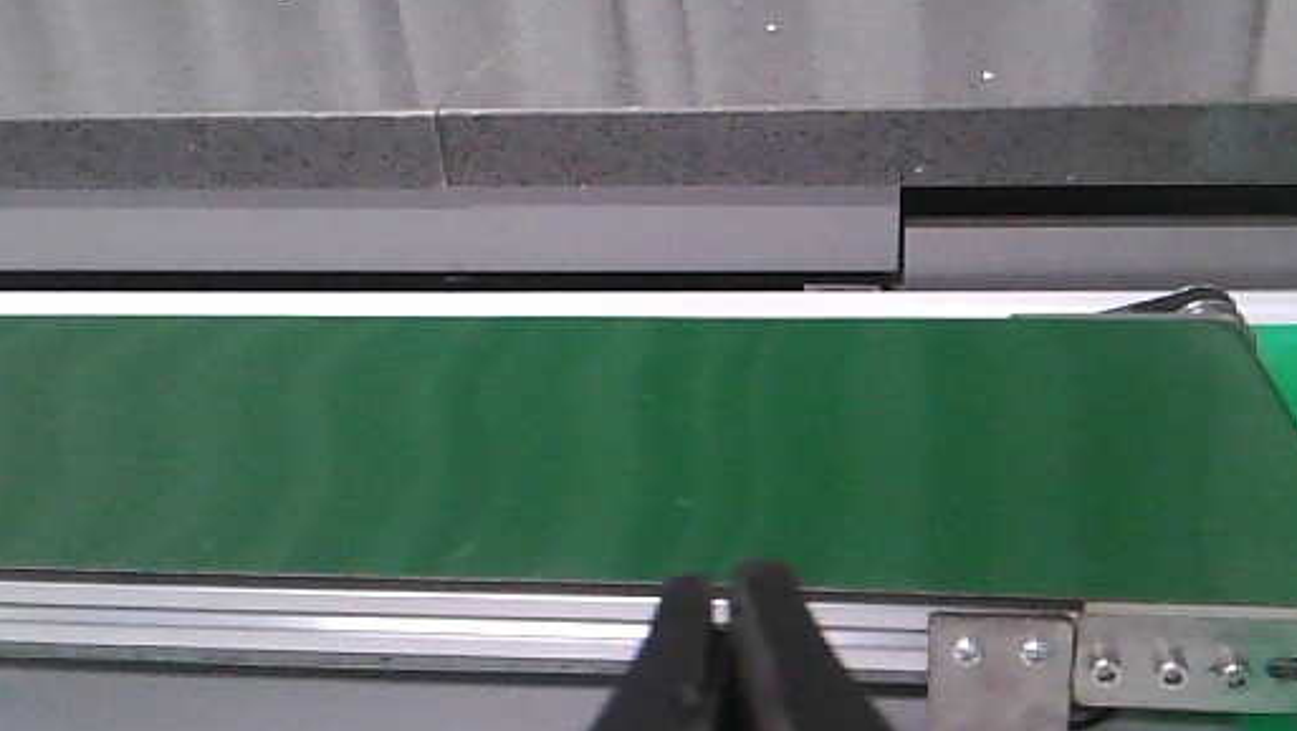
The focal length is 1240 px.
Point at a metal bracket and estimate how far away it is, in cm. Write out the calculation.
Pixel: (1002, 669)
Edges: (931, 723), (1068, 723)
Size in the image = 1068 - 931 = 137 px
Actual size ~ 3.3 cm
Distance from the camera = focal length * actual size / size in the image = 1240 * 3.3 / 137 = 29.9 cm
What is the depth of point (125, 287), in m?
0.67
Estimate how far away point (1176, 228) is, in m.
0.60
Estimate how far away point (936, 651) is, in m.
0.30
